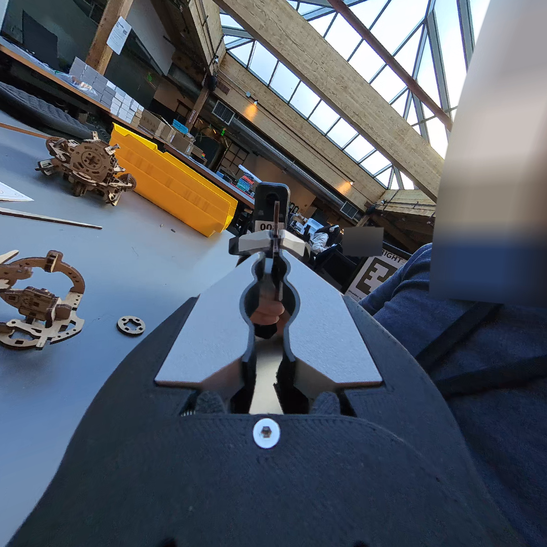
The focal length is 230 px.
I need to know which of point (289, 32) and point (404, 18) is farther from the camera. Answer: Point (404, 18).
How far is point (162, 254) from me, looking through this camera? Round it. Say it as you would aloud. Answer: Thirty-five centimetres.
What depth would a depth sensor at the camera report for point (388, 421)? Round it. Say it as you would aloud. Answer: Six centimetres.
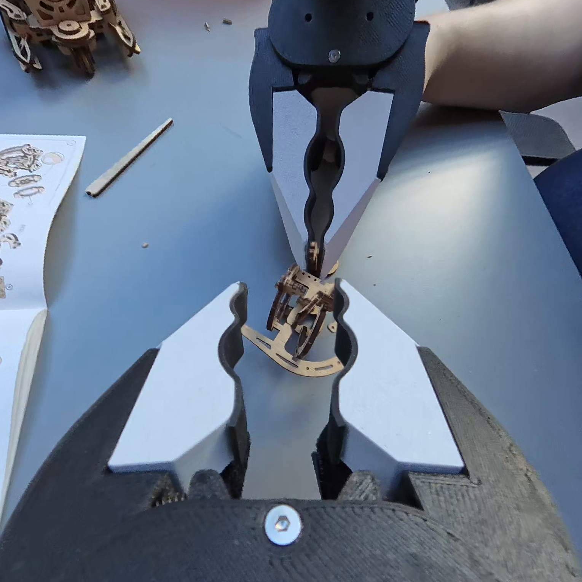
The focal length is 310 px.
I need to know which of point (490, 283) and point (332, 240) is farther from the camera. Answer: Point (490, 283).
How far is point (509, 154) from me, looking through this camera? Round it. Say it as you would aloud. Answer: Thirty centimetres.
What depth would a depth sensor at the camera report for point (396, 180)? Round it. Say it as you would aloud. Answer: Twenty-seven centimetres.
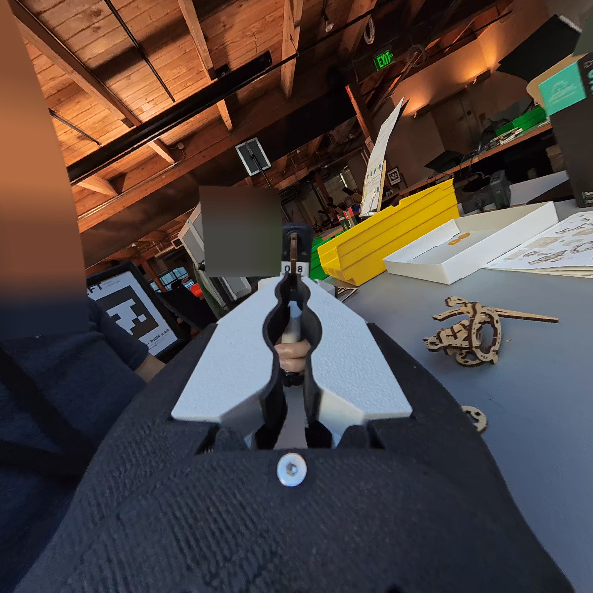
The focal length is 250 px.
I need to know which of point (421, 215) and point (415, 329) is farther from the camera. Answer: Point (421, 215).
How far is point (355, 281) from me, looking through this camera? Round it. Say it as you would aloud. Answer: Fifty-three centimetres.
What depth would a depth sensor at the camera report for point (149, 153)? Round it. Say it as you would aloud. Answer: Four hundred forty-nine centimetres.
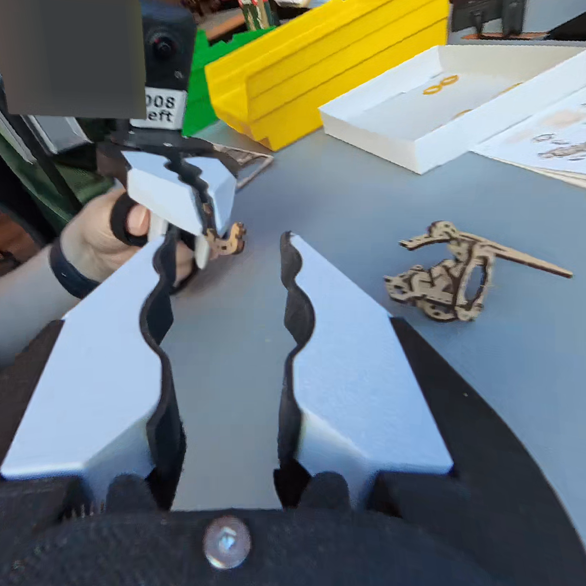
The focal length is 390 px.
I need to know which of point (218, 29) and point (374, 0) is farther from the camera. Answer: Point (218, 29).
How far is point (313, 472) from me, looking through this camera? Round it. Say it as you would aloud. Answer: Eight centimetres.
What depth would a depth sensor at the camera report for point (270, 357)? Round it. Say it as you would aloud. Answer: Twenty-six centimetres.
